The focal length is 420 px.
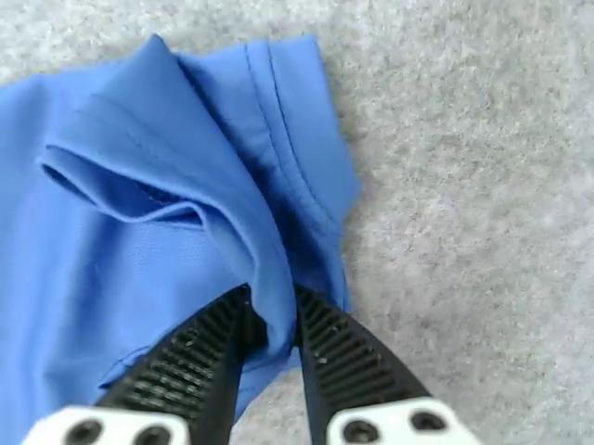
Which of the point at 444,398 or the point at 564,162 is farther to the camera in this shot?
the point at 444,398

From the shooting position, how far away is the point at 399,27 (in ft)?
0.513

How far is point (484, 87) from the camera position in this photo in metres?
0.162

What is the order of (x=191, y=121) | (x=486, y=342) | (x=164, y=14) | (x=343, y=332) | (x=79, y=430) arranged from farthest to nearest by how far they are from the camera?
(x=486, y=342)
(x=164, y=14)
(x=191, y=121)
(x=343, y=332)
(x=79, y=430)

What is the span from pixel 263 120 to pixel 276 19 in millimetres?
39

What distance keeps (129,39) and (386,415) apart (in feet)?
0.485

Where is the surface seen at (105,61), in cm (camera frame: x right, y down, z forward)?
(-6.7, -5.8, 15.5)

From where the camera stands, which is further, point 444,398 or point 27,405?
point 444,398

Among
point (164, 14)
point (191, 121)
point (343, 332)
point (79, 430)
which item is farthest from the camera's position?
point (164, 14)

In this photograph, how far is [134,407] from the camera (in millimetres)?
79

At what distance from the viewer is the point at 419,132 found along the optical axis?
165 mm

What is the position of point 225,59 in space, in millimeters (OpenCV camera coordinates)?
(-21, -54, 143)

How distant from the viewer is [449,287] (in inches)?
7.10

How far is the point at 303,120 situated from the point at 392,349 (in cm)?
10.7

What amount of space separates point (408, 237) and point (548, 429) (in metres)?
0.122

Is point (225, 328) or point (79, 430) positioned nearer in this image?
point (79, 430)

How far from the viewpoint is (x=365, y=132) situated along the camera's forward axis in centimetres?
16.4

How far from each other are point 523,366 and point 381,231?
9.3 centimetres

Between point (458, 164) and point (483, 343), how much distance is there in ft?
0.266

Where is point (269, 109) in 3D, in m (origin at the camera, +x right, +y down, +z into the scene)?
(-0.006, -0.038, 0.146)

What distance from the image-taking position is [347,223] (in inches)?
6.79

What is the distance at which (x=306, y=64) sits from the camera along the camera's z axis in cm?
14.4

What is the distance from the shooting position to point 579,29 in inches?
6.24
